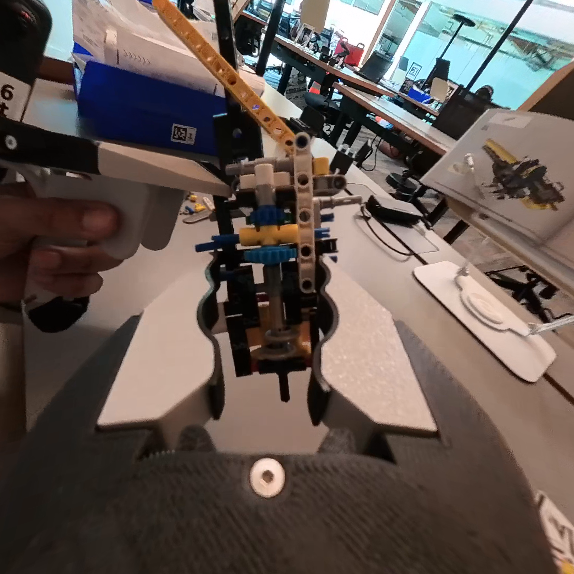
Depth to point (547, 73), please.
About 455.2 cm.
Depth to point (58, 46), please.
About 51.8 cm.
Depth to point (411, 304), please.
About 44.4 cm.
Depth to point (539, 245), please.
About 35.2 cm.
